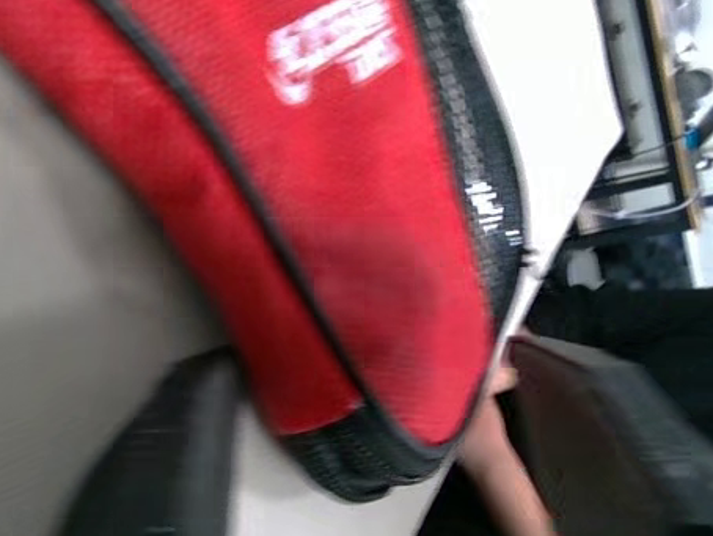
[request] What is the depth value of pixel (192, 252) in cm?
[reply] 9.2
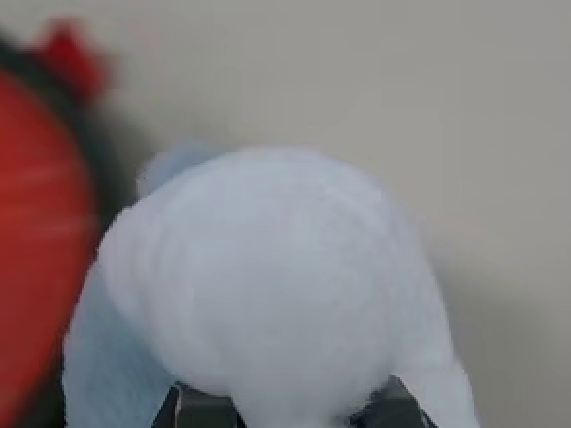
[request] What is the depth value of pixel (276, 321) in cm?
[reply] 7.6
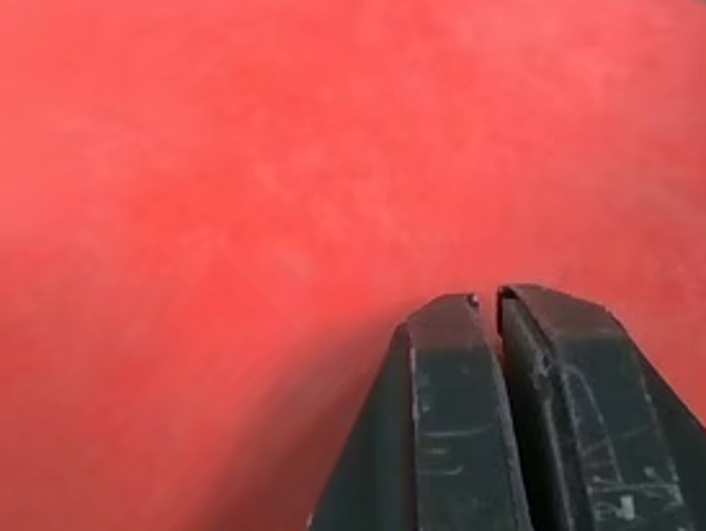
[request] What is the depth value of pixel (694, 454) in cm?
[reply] 7.0
